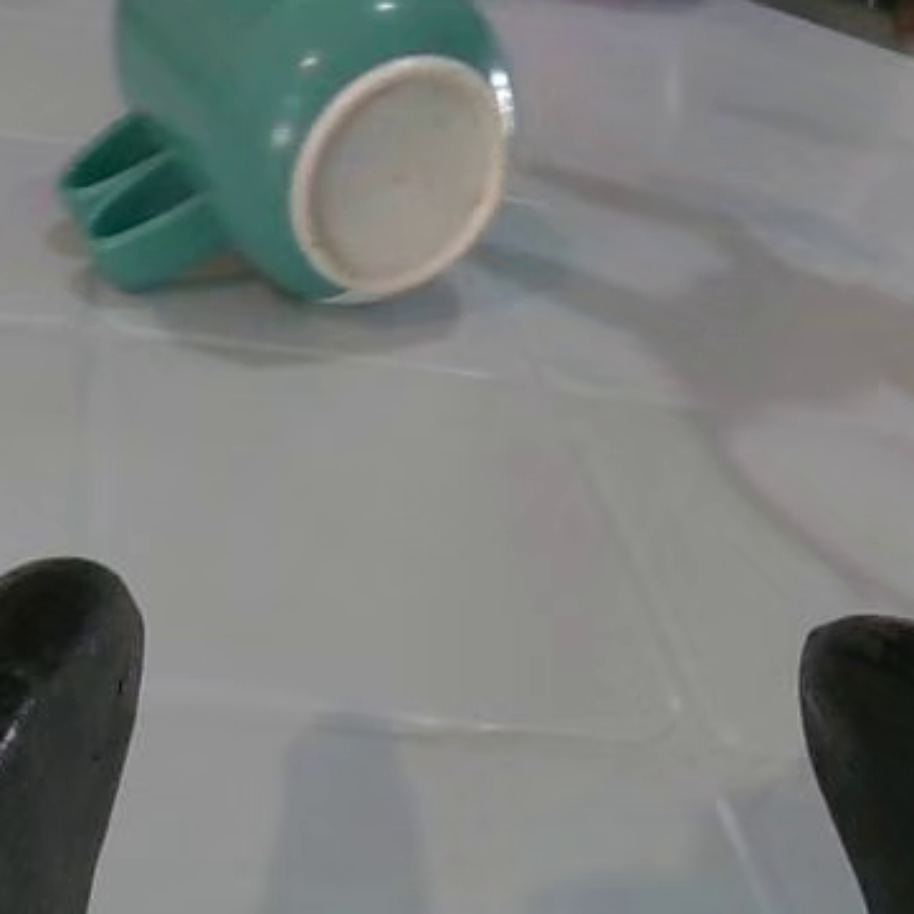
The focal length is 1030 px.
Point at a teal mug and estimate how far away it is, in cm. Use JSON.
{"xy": [317, 130], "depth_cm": 22.2}
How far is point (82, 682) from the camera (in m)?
0.08
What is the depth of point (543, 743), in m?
0.18
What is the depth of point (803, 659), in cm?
10.4
